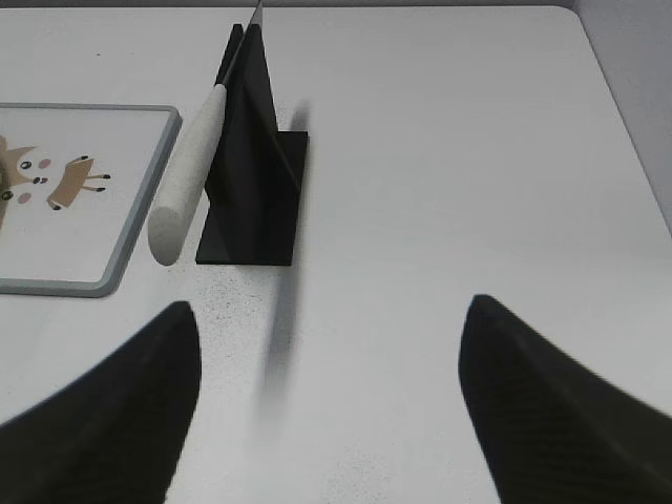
> Camera-to-black knife stand at (253,179) range in cm? Digits only.
39.9
> Tell me how far it is between the white handle at (190,173) and the black knife stand at (253,179). In cm, please. Digits only.
12.5
> How much distance separates the camera from the spot at pixel (284,289) in cm? Digits only.
39.7
> Does the camera see the white handle at (190,173) from a shorter distance than the spot at pixel (391,316)?
Yep.
> Looking at this photo, what's the depth of the spot at pixel (197,108) in cm? Digits only.
53.0
> The spot at pixel (17,380) from the spot at pixel (391,316), distance in cm? Digits only.
26.6
> How far back from the lens is the spot at pixel (590,298) in cm? Digits only.
38.3
> Checking: how far is the spot at pixel (59,332) from my camera right now in cm? Digits only.
38.3
